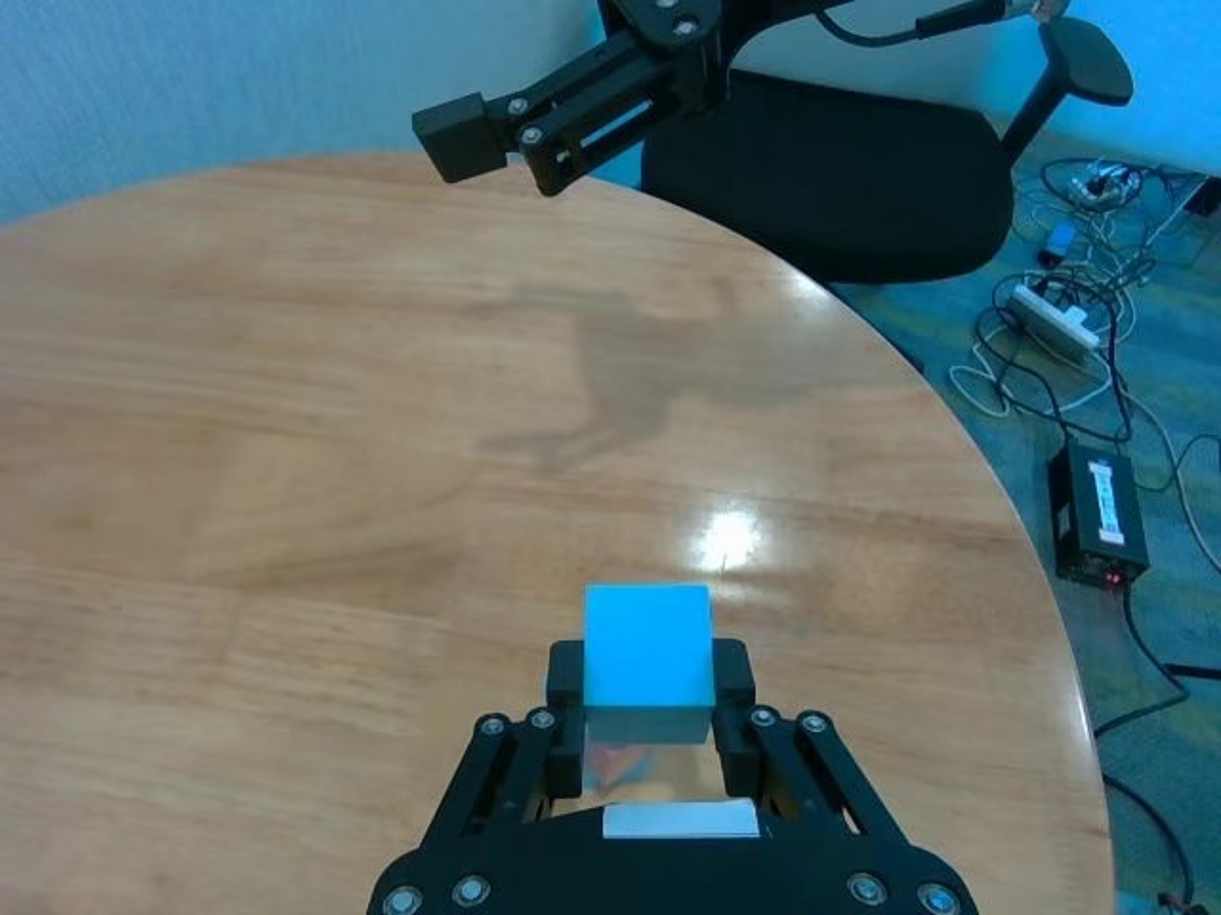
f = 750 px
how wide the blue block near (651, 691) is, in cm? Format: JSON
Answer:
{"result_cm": 2.9}
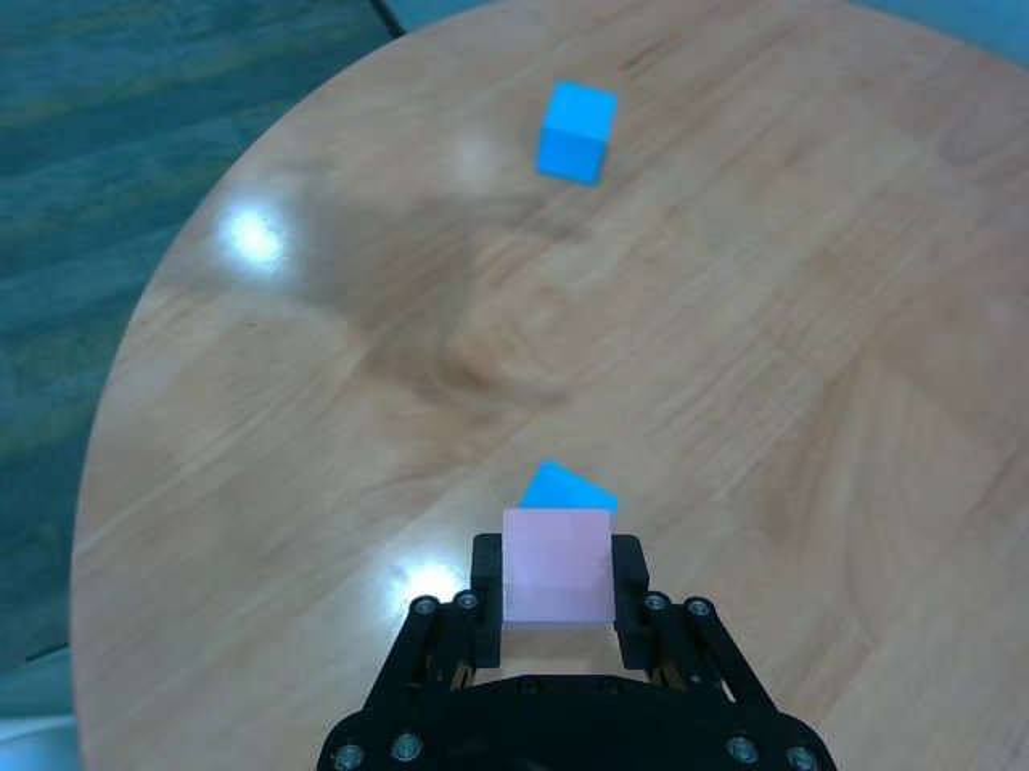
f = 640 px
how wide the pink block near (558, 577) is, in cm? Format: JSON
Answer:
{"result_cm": 2.7}
